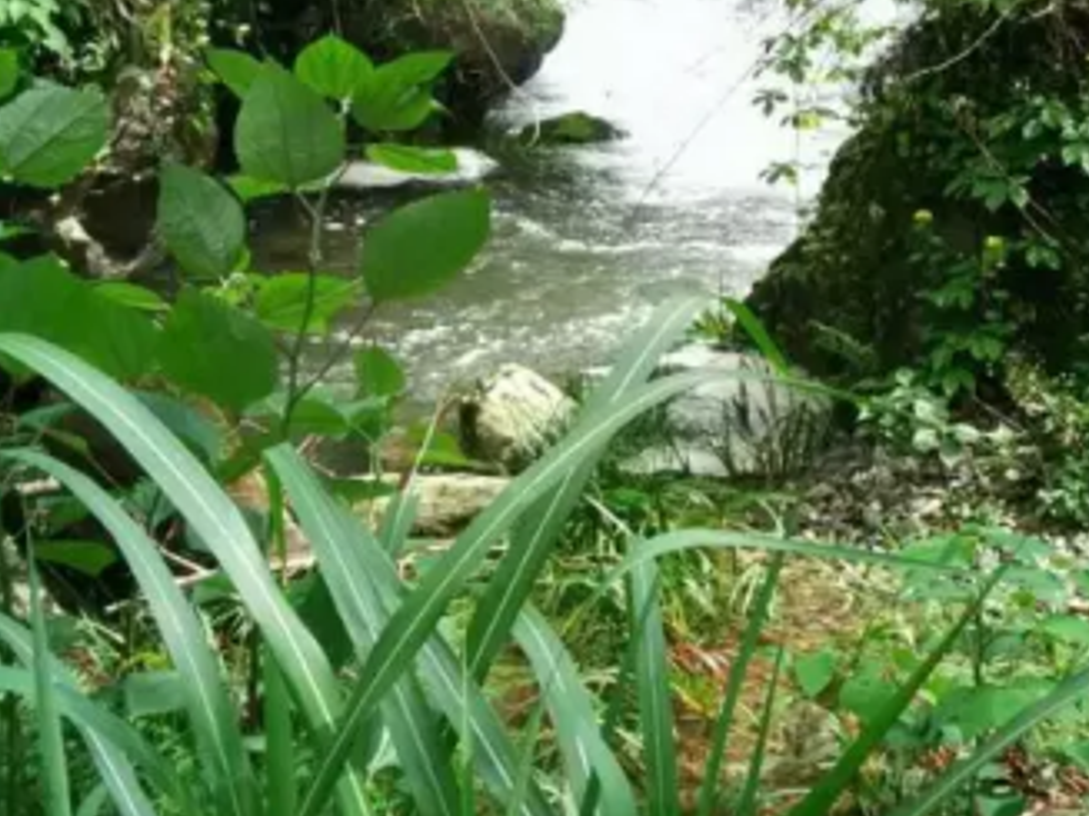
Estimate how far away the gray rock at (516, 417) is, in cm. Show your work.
Edges: (470, 458), (550, 379)
Real size: about 29.7 cm
Apparent size = sqrt((550 - 470)^2 + (458 - 379)^2) = 112 px
Focal length: about 1470 px
Depth = focal length * real size / apparent size = 1470 * 29.7 / 112 = 389.8 cm
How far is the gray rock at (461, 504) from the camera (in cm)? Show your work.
Edges: (407, 489), (506, 484)
Real size: about 23.4 cm
Apparent size = sqrt((506 - 407)^2 + (489 - 484)^2) = 99 px
Depth = focal length * real size / apparent size = 1470 * 23.4 / 99 = 347.5 cm
